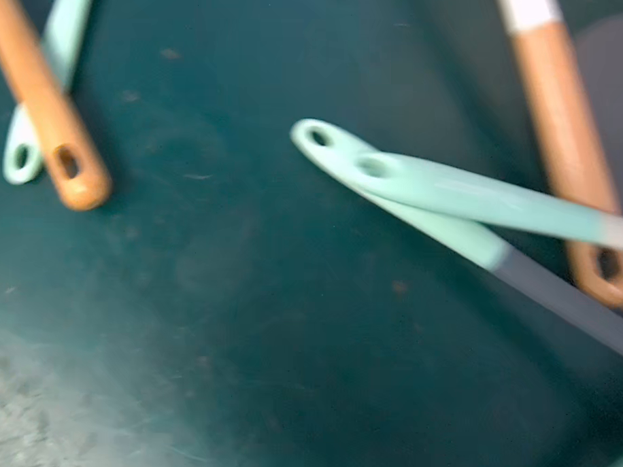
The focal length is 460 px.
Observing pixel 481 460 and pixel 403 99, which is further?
pixel 403 99

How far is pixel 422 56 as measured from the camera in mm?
267

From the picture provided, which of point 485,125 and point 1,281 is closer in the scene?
point 1,281

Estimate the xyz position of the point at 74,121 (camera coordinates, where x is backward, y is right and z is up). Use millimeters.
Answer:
(-207, -116, 52)

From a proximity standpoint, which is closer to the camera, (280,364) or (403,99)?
(280,364)

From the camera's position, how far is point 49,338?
196mm

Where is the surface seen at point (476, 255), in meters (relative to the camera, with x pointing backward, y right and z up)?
(-0.228, 0.071, -0.010)

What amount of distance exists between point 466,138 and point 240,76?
12.1 centimetres

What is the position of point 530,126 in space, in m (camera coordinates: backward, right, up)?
(-0.267, 0.108, 0.051)

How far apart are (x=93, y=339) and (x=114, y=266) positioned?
0.113 feet

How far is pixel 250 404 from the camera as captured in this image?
8.09 inches

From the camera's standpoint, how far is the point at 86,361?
0.645 ft

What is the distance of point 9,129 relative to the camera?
21.7 cm

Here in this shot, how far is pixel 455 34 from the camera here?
0.274m

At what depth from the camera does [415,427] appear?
0.217 metres

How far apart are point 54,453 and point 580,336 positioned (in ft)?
0.812

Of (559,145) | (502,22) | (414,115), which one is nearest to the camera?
(559,145)

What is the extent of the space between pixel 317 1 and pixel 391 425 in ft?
0.691

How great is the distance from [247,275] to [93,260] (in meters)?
0.077

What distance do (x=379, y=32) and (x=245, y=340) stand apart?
0.172 meters

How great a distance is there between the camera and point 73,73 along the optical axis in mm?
231

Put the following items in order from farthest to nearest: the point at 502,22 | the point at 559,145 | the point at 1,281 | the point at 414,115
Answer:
the point at 502,22 > the point at 414,115 > the point at 559,145 > the point at 1,281

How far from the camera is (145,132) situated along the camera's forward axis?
0.753 feet
